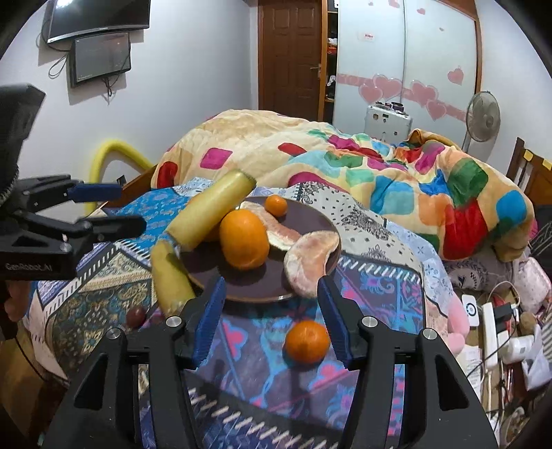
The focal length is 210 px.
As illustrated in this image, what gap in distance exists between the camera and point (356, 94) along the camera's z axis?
1.52m

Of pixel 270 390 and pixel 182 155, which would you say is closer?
pixel 270 390

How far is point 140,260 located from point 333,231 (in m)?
0.26

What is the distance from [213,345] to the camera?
6.52 inches

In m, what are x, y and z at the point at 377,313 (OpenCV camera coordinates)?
(0.111, 0.086, 0.188)

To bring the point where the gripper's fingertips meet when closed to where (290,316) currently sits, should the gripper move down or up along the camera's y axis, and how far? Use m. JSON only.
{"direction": "down", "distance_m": 0.047}

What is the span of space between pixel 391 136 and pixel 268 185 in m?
1.37

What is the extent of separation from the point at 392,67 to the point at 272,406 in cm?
216.8

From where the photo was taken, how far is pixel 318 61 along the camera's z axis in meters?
1.85

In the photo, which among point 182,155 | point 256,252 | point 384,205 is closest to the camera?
point 256,252

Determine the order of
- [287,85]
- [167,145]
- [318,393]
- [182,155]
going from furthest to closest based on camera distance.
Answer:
[287,85]
[167,145]
[182,155]
[318,393]

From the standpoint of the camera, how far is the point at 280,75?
2122 millimetres

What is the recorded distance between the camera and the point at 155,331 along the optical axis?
6.8 centimetres

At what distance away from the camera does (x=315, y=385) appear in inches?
5.43

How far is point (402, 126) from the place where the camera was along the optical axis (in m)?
1.22

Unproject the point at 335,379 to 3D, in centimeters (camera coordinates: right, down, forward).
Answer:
(5.5, 12.5, 14.0)

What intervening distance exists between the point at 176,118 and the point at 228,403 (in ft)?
5.90

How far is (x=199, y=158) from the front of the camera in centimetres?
62.9

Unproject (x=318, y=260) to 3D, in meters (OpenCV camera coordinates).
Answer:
(0.049, 0.031, 0.206)

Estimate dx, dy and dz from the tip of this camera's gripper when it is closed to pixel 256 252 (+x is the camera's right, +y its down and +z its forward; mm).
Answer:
(-13, -14, 73)

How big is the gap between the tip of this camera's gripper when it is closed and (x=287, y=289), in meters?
0.07

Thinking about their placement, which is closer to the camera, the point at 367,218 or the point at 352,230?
the point at 352,230

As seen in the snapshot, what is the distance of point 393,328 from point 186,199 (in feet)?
1.20

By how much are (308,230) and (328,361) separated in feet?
0.56

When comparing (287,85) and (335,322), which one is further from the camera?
(287,85)

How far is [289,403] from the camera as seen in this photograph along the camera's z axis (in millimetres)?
126

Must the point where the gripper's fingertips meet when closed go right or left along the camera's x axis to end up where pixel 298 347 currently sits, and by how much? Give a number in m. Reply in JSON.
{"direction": "right", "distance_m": 0.022}
